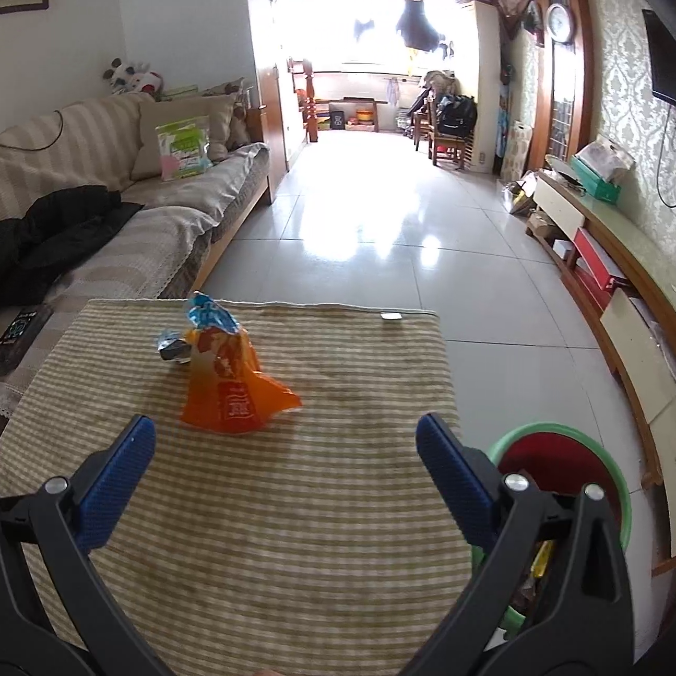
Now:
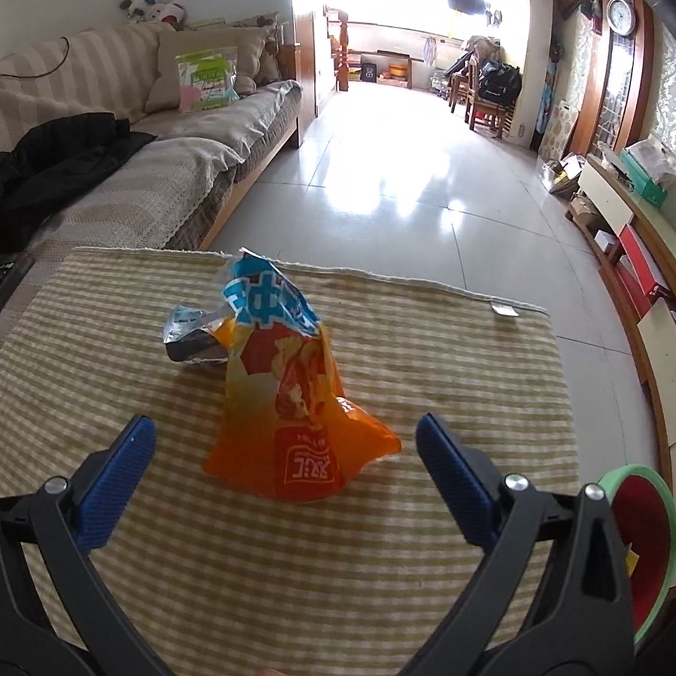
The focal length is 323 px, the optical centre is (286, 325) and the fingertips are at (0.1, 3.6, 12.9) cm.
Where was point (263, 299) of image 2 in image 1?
[206, 315]
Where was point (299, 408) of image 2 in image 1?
[227, 370]
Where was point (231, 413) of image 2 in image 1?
[193, 377]
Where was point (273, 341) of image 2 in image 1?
[211, 334]
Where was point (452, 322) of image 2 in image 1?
[347, 328]
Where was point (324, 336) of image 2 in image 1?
[241, 334]
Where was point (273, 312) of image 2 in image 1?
[211, 321]
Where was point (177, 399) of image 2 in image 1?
[167, 385]
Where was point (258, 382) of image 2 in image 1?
[204, 356]
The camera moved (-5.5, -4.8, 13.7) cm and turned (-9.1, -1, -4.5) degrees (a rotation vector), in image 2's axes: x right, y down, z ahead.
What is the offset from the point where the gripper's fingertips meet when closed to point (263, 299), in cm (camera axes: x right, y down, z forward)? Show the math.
In image 1: (206, 315)
Lens distortion: too large to triangulate
Depth ≈ 14.7 cm
Right of the camera = (x − centre x) × depth / focal length = (263 − 286) × 14.7 / 323 = -1.0 cm
Down from the camera = (y − centre y) × depth / focal length = (299 − 325) × 14.7 / 323 = -1.2 cm
Offset = (right, down, depth) − fingertips = (-1.0, -1.2, 14.7) − (0.1, 3.6, 12.9) = (-1.1, -4.8, 1.8) cm
Is that point where the fingertips would close? no
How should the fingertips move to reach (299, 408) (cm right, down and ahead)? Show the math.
In image 1: (227, 370)
Lens distortion: small
With the camera's turn undone = (227, 370) rotated by (9.1, 1, 4.5) degrees = (232, 314)
Disparity in y = 314 − 408 = -94 px
Pixels from centre = 314 − 325 = -11 px
Depth = (focal length × move down − pixels from centre × move ahead) / disparity = (323 × (-4.8) − (-11) × 13.7) / (-94) = (-1550.4 − (-150.7)) / (-94) = -1399.7 / (-94) = 14.9 cm
Right of the camera = (x − centre x) × depth / focal length = (299 − 286) × 14.9 / 323 = 0.6 cm
Down from the camera = (y − centre y) × depth / focal length = (408 − 325) × 14.9 / 323 = 3.8 cm
Offset = (right, down, depth) − fingertips = (0.6, 3.8, 14.9) − (0.1, 3.6, 12.9) = (0.5, 0.2, 2.0) cm
Is that point where the fingertips would close? no
